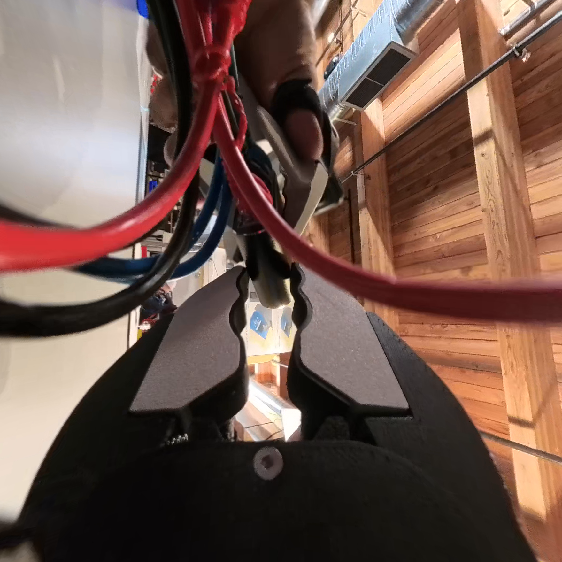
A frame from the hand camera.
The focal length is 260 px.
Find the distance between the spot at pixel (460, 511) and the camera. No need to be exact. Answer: 4 cm
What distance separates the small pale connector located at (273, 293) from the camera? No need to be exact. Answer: 14 cm
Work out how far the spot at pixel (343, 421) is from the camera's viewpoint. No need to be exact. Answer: 6 cm
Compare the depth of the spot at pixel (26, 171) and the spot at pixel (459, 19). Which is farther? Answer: the spot at pixel (459, 19)
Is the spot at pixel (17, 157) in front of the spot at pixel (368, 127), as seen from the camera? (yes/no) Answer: yes
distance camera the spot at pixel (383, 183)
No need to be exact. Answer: 321 cm
